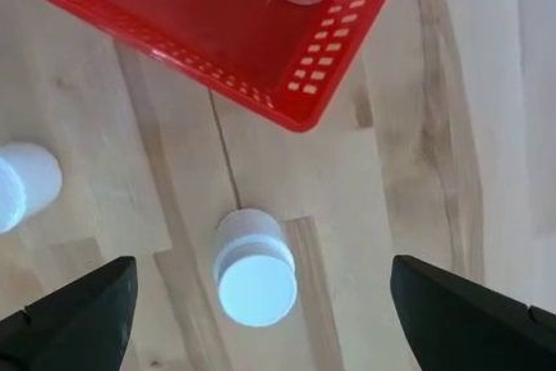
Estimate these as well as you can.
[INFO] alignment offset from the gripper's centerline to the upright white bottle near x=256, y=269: Left: 2 mm; down: 35 mm
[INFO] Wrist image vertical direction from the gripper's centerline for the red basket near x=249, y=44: Up
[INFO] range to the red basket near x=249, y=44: 224 mm
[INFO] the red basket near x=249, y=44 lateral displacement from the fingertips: Left: 3 mm
